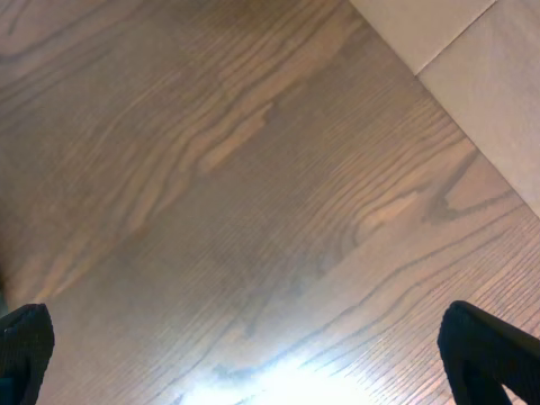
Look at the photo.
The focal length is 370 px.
Which of these is closer to the viewer: the spot at pixel (152, 237) or the spot at pixel (476, 369)? spot at pixel (476, 369)
How far is the spot at pixel (406, 56) from where the picture was taken? Report lengths in meters. Number only. 0.444
What's the camera's distance to the spot at pixel (524, 127)? Report lengths in meters. Number only. 0.369
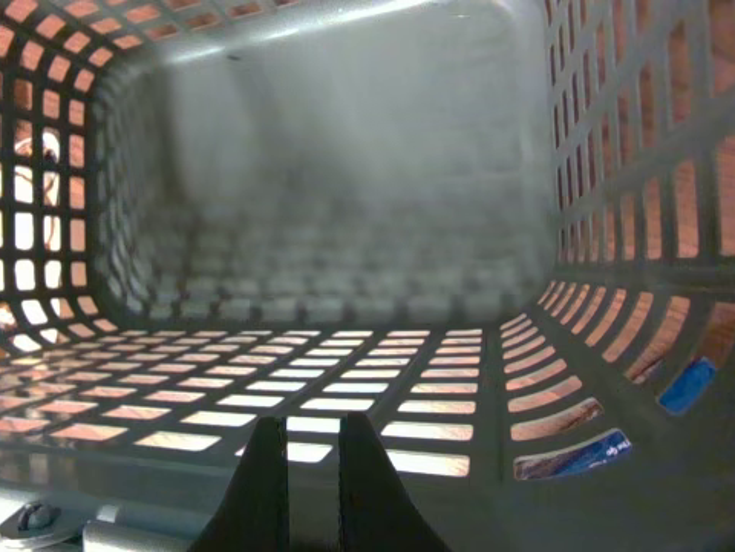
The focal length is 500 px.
Which of these is closer to the viewer: the spot at pixel (499, 141) or the spot at pixel (112, 276)? spot at pixel (499, 141)
How far is the spot at pixel (133, 221) from where the picture was taken? Report lengths in meters. Number only. 0.396
What's the camera's distance to the spot at pixel (385, 48)? Report lengths in meters. Number only. 0.342
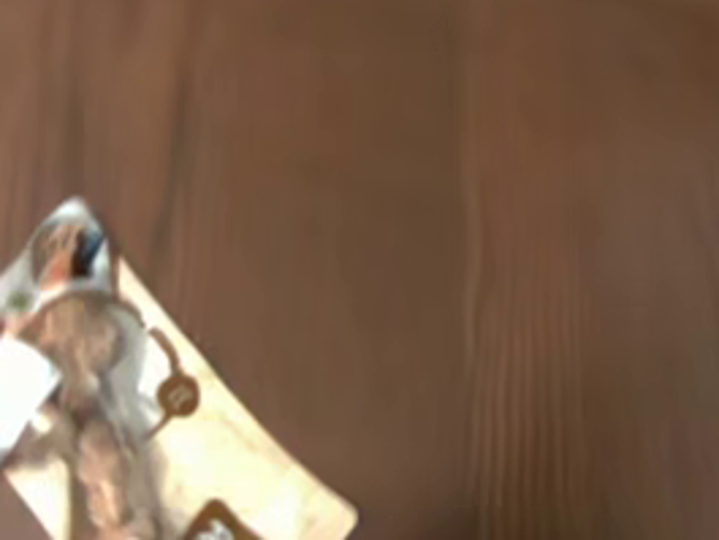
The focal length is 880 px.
Which of these is closer to the viewer: the spot at pixel (636, 66) or the spot at pixel (112, 123)? spot at pixel (112, 123)
How far is the spot at pixel (12, 82) from where the picture was taken? Report lengths in meters. Number only. 0.477
What's the camera's distance to the spot at pixel (503, 424)? Report lengths in meters. Number only. 0.546
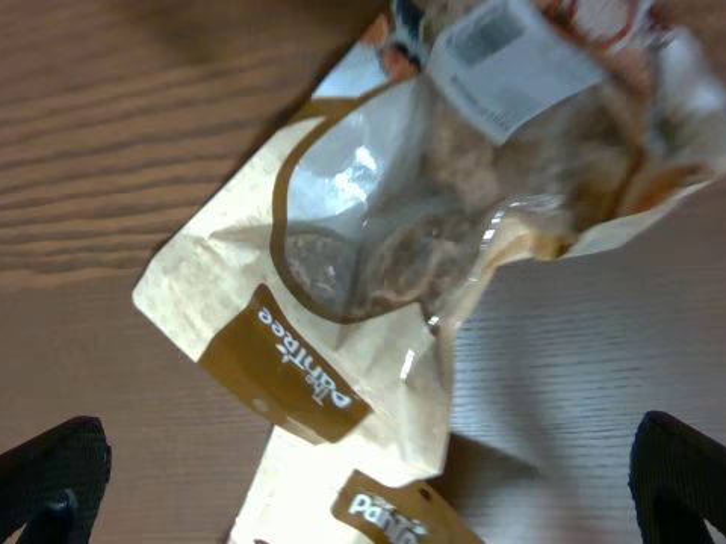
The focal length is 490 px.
Which of these is closer to the viewer: the spot at pixel (407, 123) or the spot at pixel (589, 192)? spot at pixel (589, 192)
How far is the spot at pixel (675, 159) from where the picture was taken? Report lengths in meters. Number only. 0.142
What's the camera's distance to the spot at pixel (350, 390)? Report lengths in meters. Number only. 0.191
